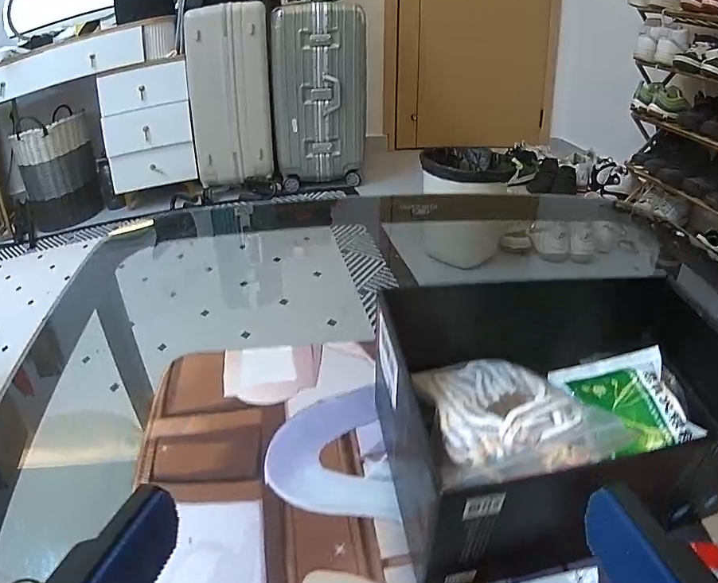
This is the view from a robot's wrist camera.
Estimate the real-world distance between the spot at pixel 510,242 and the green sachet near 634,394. approximately 281 millimeters
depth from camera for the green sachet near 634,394 approximately 216 millimeters
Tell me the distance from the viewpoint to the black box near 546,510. approximately 143 millimeters
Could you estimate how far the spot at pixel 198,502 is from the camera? approximately 206 millimeters
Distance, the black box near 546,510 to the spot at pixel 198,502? approximately 155 millimeters
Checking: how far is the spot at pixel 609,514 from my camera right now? approximately 90 millimeters
